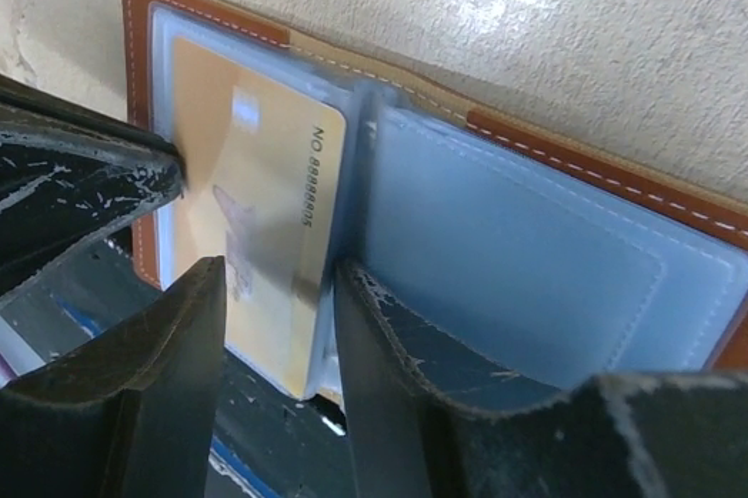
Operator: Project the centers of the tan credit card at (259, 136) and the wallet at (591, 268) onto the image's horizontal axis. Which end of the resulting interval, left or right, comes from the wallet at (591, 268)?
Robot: Right.
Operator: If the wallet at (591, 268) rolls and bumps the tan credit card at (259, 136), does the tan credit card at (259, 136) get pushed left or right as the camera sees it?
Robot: Left.
